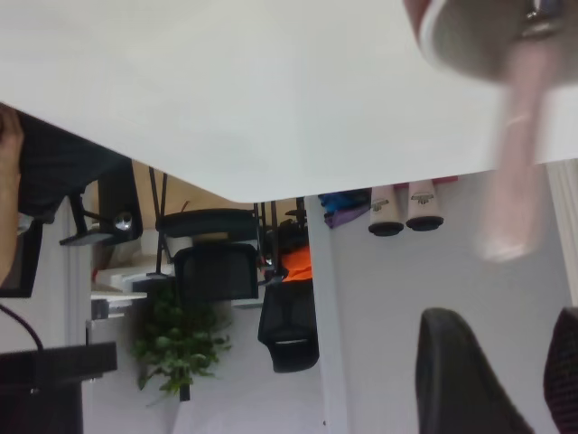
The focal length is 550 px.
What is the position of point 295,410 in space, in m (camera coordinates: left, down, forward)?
(-0.006, 1.692, 5.036)

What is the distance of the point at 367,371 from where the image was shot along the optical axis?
1732 millimetres

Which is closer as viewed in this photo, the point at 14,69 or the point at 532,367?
the point at 14,69

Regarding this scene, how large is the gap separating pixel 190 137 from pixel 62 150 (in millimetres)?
757

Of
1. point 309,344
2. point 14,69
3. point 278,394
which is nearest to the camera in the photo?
point 14,69

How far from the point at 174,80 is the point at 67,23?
81 millimetres

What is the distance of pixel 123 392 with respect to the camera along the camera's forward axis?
5490 millimetres

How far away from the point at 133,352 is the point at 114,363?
541.0 centimetres

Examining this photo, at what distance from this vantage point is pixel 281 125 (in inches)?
17.47

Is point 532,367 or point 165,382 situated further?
point 165,382

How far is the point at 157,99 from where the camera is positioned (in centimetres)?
37.6

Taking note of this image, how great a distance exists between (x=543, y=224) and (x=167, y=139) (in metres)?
1.39

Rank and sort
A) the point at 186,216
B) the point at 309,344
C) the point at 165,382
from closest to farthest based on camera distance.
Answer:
the point at 186,216 < the point at 309,344 < the point at 165,382

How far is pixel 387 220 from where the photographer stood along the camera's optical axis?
1.63m

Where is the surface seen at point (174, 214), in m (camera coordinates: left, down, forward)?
(0.659, -0.048, 3.033)

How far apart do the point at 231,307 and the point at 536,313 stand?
4218 millimetres

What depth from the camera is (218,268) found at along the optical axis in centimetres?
342.5

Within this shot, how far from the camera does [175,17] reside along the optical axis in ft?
0.92

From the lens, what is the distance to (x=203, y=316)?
573.3 cm

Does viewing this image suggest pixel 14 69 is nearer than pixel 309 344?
Yes

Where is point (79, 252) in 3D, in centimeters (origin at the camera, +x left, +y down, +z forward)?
(73.7, 10.0, 190.2)

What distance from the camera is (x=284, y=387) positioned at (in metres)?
5.09

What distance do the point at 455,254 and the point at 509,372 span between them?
362mm
